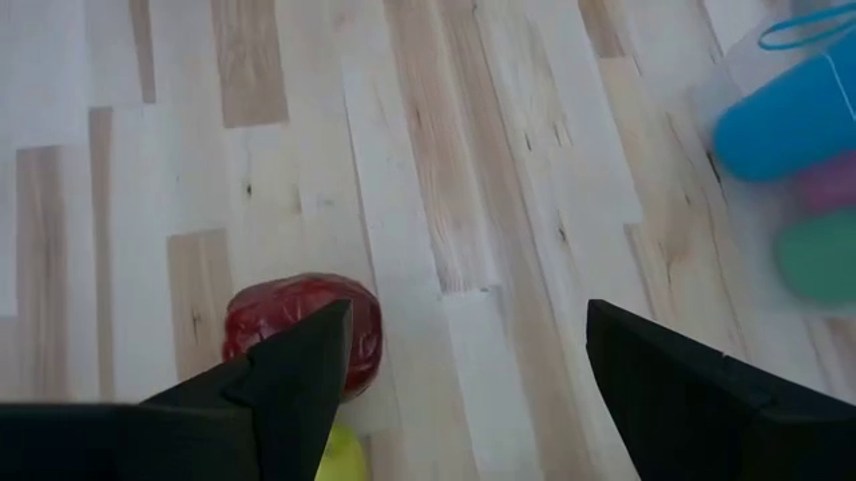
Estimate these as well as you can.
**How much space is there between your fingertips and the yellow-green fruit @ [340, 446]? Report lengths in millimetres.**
166 mm in a straight line.

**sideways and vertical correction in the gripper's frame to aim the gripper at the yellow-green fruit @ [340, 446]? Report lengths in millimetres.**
It's 59 mm to the left and 130 mm down.

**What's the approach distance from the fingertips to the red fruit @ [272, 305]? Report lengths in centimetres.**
The red fruit @ [272, 305] is 10.9 cm ahead.

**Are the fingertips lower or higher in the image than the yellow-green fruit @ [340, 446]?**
The fingertips are higher in the image.

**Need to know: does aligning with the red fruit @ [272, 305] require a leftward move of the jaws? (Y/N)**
Y

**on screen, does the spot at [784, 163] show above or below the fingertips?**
In the photo, the spot at [784, 163] is above the fingertips.

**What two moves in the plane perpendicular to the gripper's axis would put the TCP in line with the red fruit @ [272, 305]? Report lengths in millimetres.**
The alignment correction needed for the red fruit @ [272, 305] in the gripper frame is 95 mm to the left and 57 mm down.

